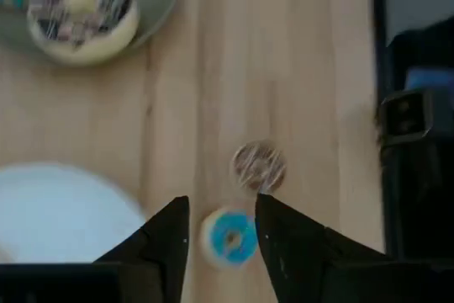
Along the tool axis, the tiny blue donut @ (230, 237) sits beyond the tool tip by 11cm.
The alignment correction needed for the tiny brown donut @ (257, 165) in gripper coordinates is 5cm right and 4cm down.
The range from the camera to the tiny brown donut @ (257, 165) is 26cm.
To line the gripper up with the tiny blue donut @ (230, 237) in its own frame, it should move 2cm right and 10cm down.
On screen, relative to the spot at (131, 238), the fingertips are higher.
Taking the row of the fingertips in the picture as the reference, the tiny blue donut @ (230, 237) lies below it.
